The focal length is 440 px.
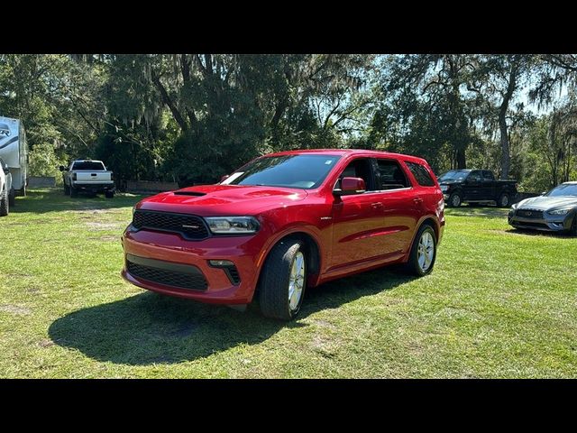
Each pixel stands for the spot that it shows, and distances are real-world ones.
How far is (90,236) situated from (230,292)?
6211mm

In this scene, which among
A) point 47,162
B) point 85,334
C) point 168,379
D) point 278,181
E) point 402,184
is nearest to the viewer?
point 168,379

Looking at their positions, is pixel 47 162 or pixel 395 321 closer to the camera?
pixel 395 321

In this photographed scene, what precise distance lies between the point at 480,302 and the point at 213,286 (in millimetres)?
3118

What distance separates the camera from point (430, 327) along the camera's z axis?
420 centimetres

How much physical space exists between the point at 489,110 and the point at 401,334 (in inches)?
1039

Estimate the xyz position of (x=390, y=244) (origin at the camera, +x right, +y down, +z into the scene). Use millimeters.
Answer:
(1282, 344, 5574)

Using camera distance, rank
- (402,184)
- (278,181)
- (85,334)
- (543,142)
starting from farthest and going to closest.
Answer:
1. (543,142)
2. (402,184)
3. (278,181)
4. (85,334)

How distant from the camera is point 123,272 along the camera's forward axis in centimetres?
442

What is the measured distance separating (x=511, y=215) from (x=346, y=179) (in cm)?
877

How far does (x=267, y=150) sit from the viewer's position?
2297 centimetres

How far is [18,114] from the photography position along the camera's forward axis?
31.7 meters

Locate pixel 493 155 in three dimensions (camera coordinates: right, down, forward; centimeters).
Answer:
(1674, -497, 3631)

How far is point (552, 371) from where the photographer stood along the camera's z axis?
3.33 metres

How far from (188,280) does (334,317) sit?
1525mm

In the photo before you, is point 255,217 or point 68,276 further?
point 68,276

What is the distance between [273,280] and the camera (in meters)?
3.95

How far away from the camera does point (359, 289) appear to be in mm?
5551

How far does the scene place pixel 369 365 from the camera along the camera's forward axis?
3.37 m

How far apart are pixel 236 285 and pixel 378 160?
9.26 ft

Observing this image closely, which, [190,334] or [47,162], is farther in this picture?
[47,162]

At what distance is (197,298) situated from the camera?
3781 millimetres

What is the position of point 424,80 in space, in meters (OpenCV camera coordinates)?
(8.40, -8.40, 27.53)
